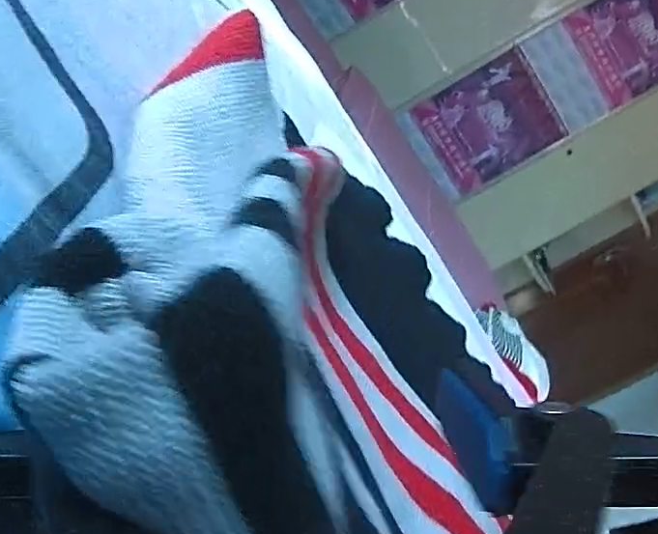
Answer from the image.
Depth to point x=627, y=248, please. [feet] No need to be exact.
Point x=627, y=248 sits about 11 ft away.
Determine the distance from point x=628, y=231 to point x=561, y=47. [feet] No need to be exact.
Roughly 4 ft in a straight line.
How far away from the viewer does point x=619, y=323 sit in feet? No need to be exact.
Maybe 12 ft.
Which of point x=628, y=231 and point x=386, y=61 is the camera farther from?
Point x=628, y=231 is farther.
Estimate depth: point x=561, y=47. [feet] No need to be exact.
Roughly 8 ft from the viewpoint.
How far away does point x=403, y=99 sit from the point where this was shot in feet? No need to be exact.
Its depth is about 9 ft.
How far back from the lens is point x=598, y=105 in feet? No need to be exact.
Roughly 8 ft.
